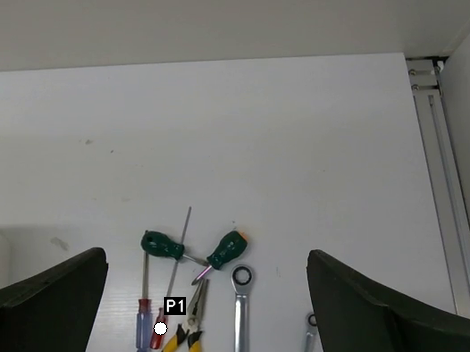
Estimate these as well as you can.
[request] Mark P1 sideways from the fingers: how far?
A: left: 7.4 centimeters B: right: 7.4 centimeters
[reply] A
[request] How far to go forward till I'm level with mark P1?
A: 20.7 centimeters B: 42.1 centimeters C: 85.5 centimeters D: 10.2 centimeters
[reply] D
